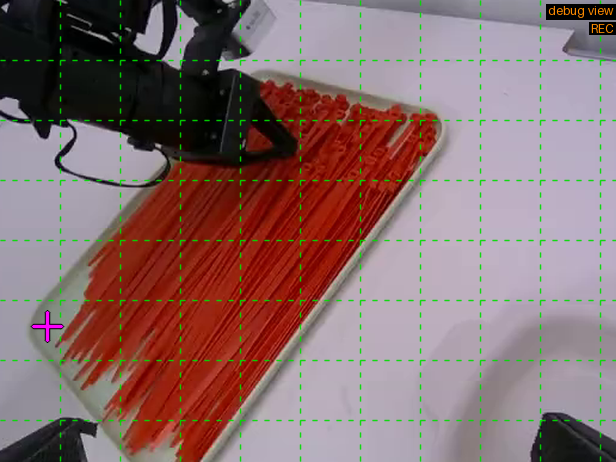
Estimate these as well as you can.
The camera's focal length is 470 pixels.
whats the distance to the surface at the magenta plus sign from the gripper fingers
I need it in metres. 0.445
